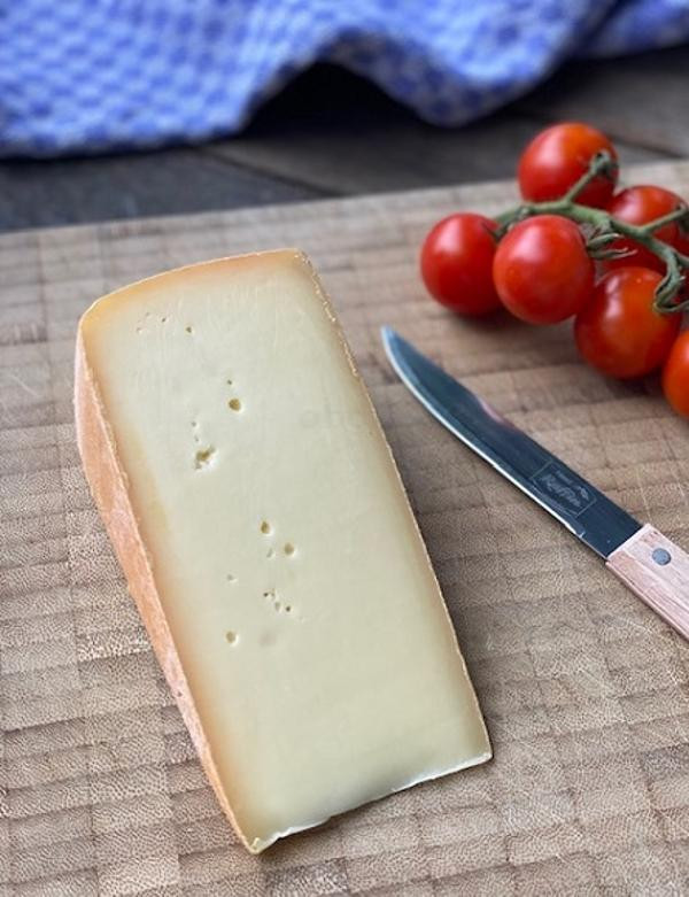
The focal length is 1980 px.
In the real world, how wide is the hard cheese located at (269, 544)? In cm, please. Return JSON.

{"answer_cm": 6.5}

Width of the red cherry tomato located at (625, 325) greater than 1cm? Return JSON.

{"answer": true}

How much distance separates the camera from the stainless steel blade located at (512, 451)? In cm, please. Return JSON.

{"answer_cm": 49.7}

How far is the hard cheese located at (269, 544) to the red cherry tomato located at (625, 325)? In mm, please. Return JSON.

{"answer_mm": 119}

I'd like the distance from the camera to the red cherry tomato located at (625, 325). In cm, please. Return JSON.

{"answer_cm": 50.6}

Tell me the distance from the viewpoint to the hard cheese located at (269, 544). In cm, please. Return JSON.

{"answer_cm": 44.7}

